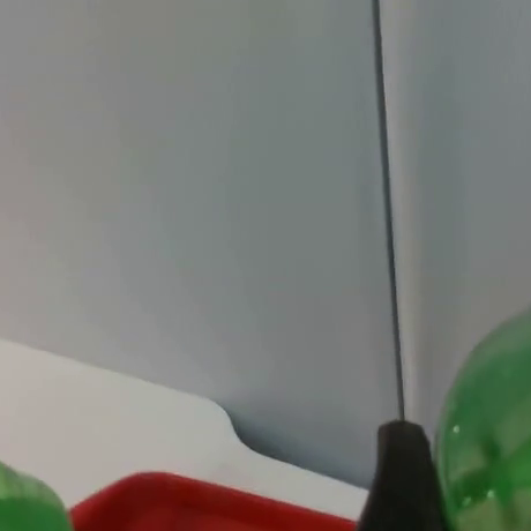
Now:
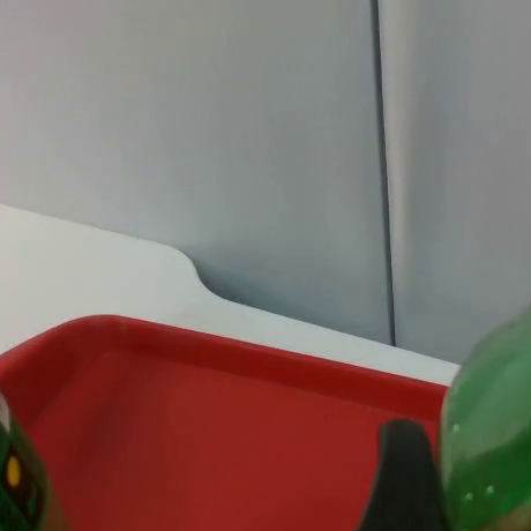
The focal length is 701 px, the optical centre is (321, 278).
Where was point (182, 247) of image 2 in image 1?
[219, 399]
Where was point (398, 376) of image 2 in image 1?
out of view
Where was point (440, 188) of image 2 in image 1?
[444, 376]
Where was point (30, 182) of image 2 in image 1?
[89, 340]
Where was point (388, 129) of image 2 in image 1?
[400, 328]
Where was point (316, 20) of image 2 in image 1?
[343, 247]
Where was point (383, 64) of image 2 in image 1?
[396, 282]
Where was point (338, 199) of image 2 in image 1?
[358, 375]
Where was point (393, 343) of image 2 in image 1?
hidden
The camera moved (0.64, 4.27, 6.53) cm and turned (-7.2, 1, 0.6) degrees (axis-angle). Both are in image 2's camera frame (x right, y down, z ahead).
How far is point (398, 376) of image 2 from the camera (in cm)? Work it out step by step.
In image 1: out of view, so can't triangulate
Depth by eye ≈ 31.3 cm
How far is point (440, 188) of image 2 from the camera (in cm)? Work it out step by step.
In image 1: (444, 376)
Lens distortion: small
Without the rotation = (444, 376) rotated by (7.2, -1, -0.6) degrees = (431, 286)
Parallax in y = 286 − 188 = 98 px
Pixels from centre = 286 − 278 = 8 px
Depth = (focal length × move down − pixels from centre × move ahead) ÷ parallax = (701 × 4.27 − 8 × 6.53) ÷ 98 = (2993.27 − 52.24) ÷ 98 = 2941.03 ÷ 98 = 30.0 cm
